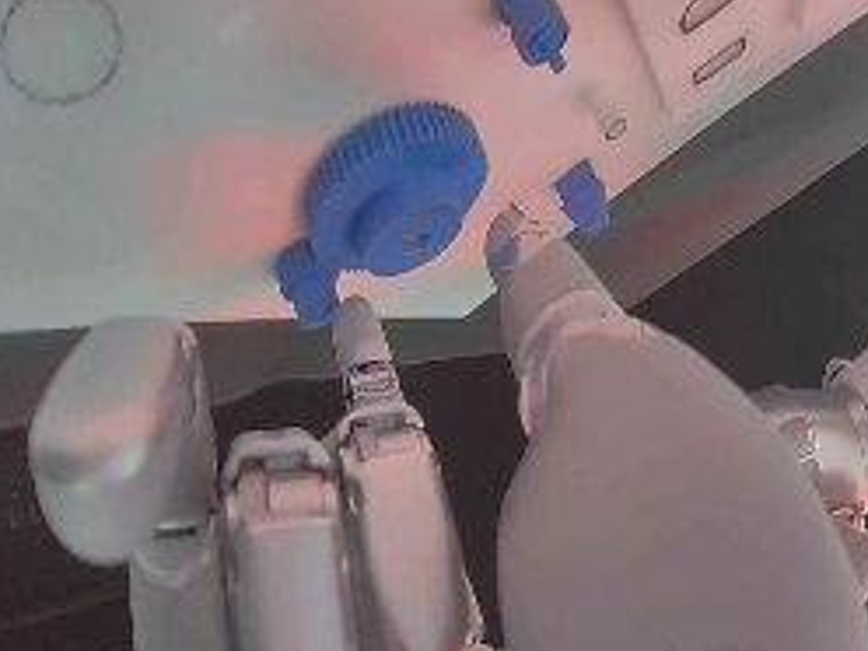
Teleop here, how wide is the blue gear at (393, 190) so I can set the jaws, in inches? I'd estimate 2.2 inches.
